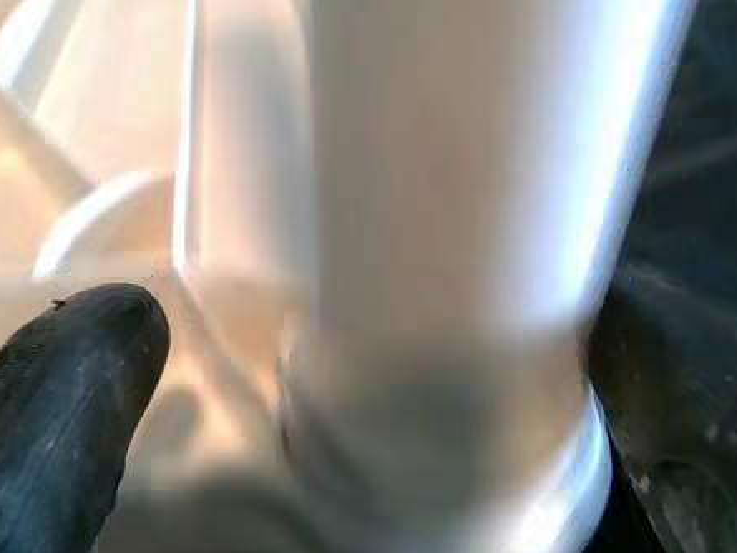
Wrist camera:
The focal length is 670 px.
Operator: Is it the case that the spot at (673, 331) lies farther from the camera than the spot at (470, 548)? True or false?
Robot: False
Operator: camera to the spot at (349, 281) distance pls
Robot: 8.7 centimeters
Operator: Say the depth of the spot at (60, 508).
Robot: 6.5 centimeters
Operator: distance from camera to the spot at (382, 552)?
Robot: 10.3 centimeters
Operator: How much is the distance from the spot at (382, 552) to the spot at (673, 331)?
Robot: 5.4 centimeters
